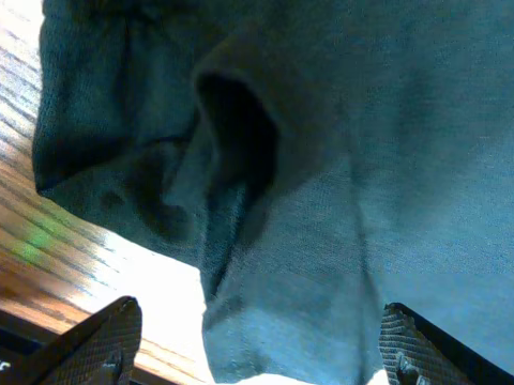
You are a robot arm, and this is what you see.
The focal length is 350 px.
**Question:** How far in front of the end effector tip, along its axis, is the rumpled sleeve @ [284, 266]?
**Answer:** 0.034 m

